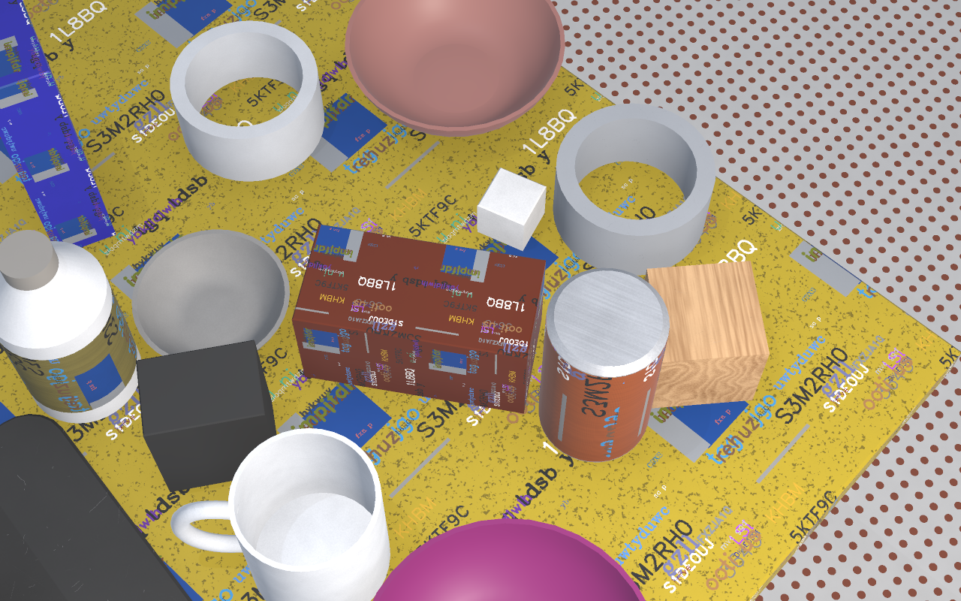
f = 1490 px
I'd like the distance from the camera to the cube at pixel (511, 209).
[1] 204.1 cm
[2] 93.2 cm
[3] 446.7 cm
2
Judging from the image, how far is the cube at pixel (511, 209) from the bowl at pixel (454, 60)?
[1] 14.7 cm
[2] 7.6 cm
[3] 28.5 cm
[4] 55.2 cm
1
At what distance from the camera does the mug at pixel (301, 519) appear?
[1] 135.6 cm
[2] 86.3 cm
[3] 213.0 cm
2
How far is it from the mug at pixel (301, 519) over to point (682, 101)?
[1] 142.4 cm
[2] 70.2 cm
1
How far into the scene is point (124, 327), counting from the camera?
[1] 122.7 cm
[2] 87.0 cm
2
